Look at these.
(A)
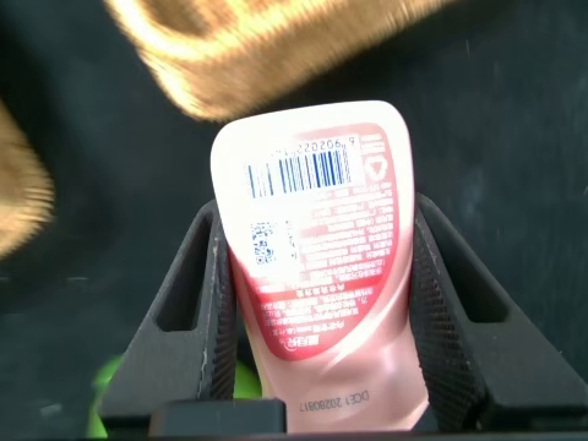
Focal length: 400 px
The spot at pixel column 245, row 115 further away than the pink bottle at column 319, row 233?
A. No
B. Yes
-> B.
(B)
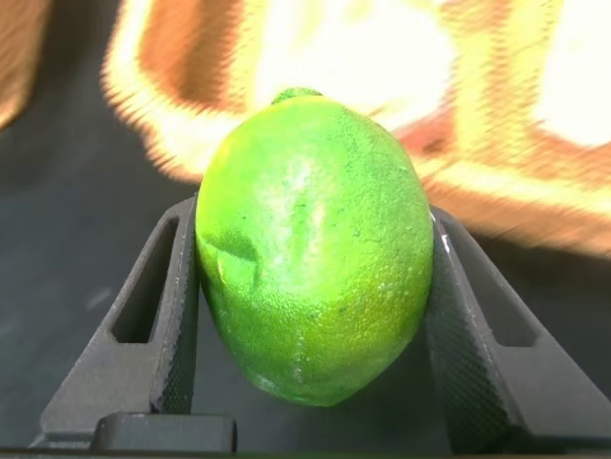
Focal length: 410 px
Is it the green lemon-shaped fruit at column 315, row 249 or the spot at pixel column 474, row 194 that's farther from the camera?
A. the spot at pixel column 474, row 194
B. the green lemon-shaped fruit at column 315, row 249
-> A.
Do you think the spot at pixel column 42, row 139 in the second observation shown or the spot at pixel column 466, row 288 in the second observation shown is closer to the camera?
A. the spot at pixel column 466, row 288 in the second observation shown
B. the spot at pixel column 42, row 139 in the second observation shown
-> A.
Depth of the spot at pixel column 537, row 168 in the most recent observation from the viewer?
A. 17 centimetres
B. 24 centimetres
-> B.
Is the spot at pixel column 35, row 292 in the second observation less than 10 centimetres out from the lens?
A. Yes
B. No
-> B.
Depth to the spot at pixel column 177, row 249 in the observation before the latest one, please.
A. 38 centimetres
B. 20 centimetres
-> B.
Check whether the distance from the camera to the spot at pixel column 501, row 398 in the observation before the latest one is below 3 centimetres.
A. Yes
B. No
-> B.
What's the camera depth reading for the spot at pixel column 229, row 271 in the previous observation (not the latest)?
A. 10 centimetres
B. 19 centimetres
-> A.
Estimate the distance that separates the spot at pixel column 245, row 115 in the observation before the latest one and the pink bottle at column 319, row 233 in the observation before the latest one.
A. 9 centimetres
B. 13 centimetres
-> B.
